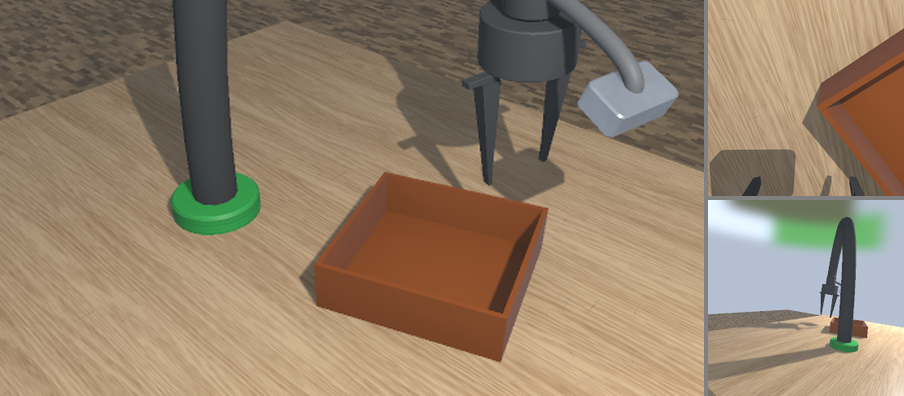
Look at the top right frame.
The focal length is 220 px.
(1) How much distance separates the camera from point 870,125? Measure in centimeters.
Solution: It's about 18.9cm away.
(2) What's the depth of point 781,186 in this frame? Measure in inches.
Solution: The depth is 9.2in.
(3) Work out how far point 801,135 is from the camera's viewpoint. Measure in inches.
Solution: Estimated at 8.1in.
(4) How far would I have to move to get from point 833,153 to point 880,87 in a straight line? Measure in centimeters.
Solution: I'd say 7.9cm.
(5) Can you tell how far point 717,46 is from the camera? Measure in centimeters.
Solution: It's roughly 18.3cm from the lens.
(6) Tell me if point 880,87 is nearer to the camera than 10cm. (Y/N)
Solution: N
